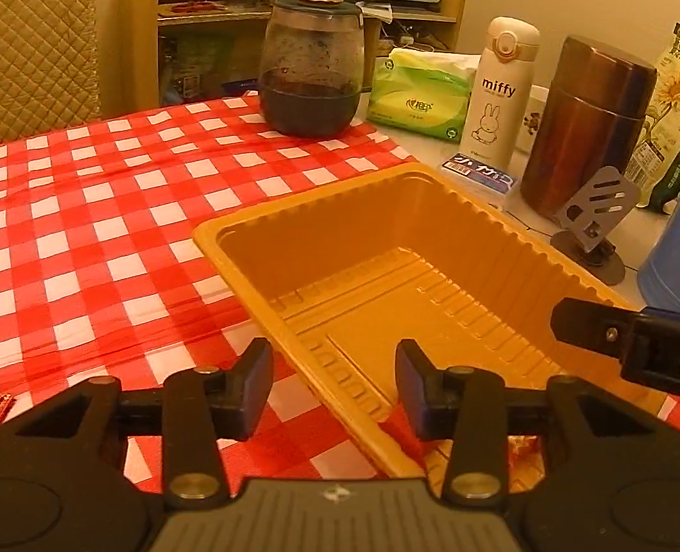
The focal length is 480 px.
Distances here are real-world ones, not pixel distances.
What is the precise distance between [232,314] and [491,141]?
365 mm

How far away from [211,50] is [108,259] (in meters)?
1.15

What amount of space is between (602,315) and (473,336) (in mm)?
171

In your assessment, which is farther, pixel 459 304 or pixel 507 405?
pixel 459 304

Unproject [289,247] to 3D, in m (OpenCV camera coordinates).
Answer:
(-0.035, -0.020, 0.335)

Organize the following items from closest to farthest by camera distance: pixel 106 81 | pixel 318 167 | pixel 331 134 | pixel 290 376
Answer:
pixel 290 376
pixel 318 167
pixel 331 134
pixel 106 81

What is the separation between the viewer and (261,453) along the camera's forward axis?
0.832ft

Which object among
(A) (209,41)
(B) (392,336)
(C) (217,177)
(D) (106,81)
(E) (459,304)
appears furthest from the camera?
(A) (209,41)

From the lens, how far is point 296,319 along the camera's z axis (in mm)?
333

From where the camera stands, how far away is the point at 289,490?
63 mm

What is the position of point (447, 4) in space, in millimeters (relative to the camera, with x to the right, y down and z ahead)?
(326, -803, 1242)

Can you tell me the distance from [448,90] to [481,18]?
0.81 meters

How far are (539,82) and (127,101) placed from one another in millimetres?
1110

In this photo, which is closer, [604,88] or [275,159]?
[604,88]

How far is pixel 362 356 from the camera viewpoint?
1.040 feet

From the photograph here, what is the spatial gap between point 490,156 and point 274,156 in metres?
0.25

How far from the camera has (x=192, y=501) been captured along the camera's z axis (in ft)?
0.20

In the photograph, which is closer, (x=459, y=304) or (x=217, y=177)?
(x=459, y=304)

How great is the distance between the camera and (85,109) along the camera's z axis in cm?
97.6

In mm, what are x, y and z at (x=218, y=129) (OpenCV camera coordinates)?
(-147, -175, 545)

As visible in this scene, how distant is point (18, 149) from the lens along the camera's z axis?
464 millimetres

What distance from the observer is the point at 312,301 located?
348 mm

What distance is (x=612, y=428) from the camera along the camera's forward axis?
7.9 cm
